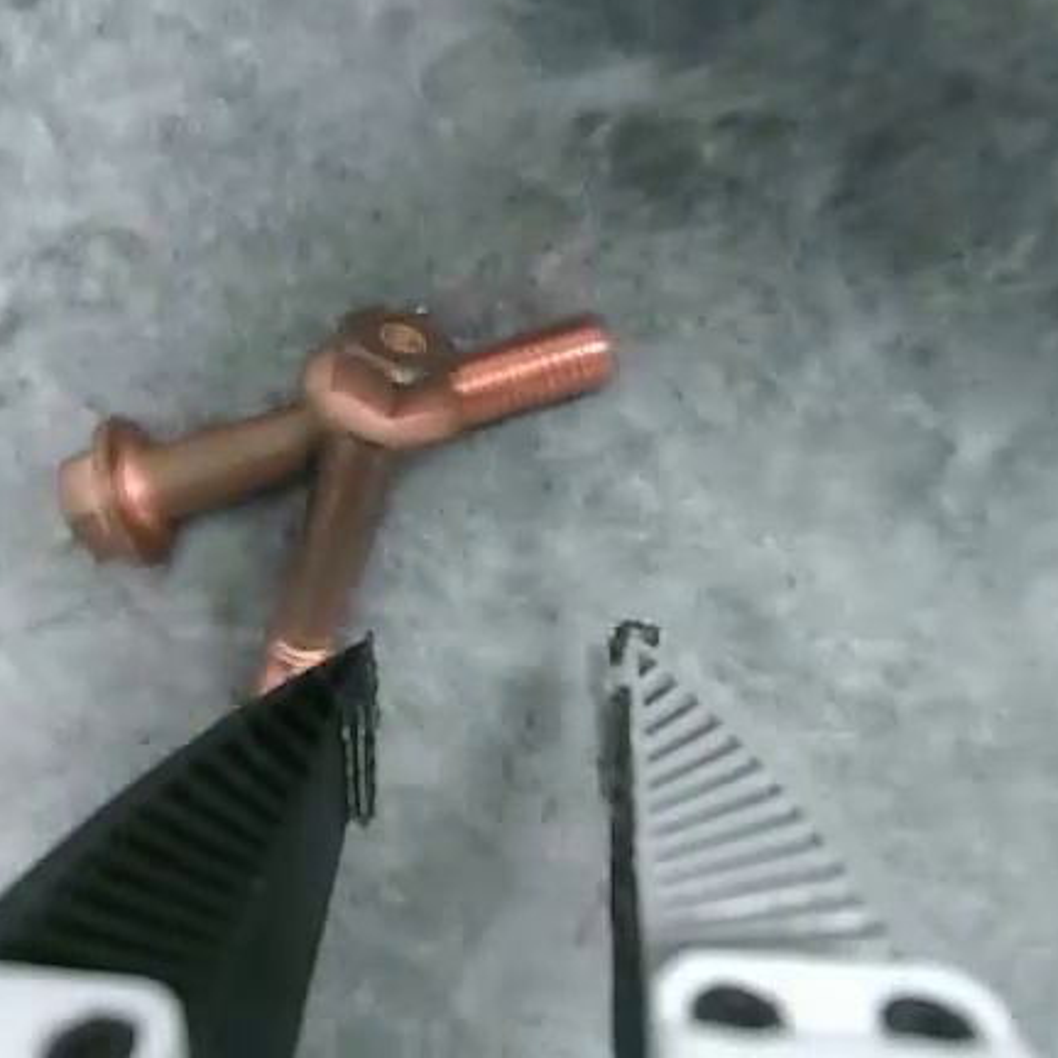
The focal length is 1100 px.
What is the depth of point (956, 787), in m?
0.153
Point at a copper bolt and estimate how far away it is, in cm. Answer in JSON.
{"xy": [126, 493], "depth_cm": 14.5}
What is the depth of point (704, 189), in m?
0.128
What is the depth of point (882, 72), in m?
0.120
